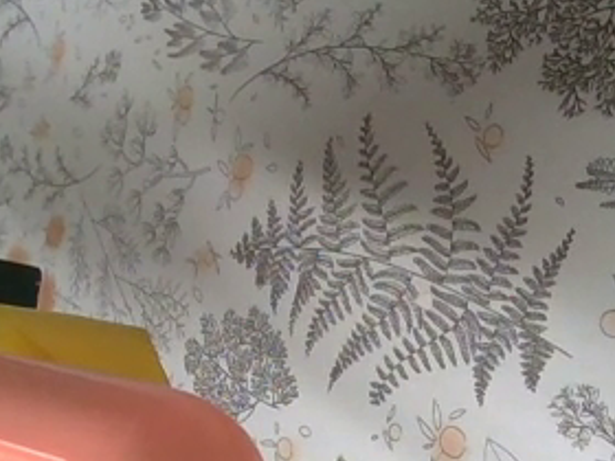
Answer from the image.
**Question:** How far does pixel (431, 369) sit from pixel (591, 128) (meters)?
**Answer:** Approx. 0.092 meters.

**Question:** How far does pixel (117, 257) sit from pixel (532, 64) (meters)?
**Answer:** Approx. 0.243 meters.

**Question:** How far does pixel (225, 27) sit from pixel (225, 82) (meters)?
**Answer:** Approx. 0.025 meters.

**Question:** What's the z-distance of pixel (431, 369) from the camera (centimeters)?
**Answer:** Approx. 29.1 centimeters.

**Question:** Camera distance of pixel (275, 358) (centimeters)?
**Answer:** Approx. 34.6 centimeters.

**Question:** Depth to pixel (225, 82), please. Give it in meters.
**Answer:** Approx. 0.392 meters.

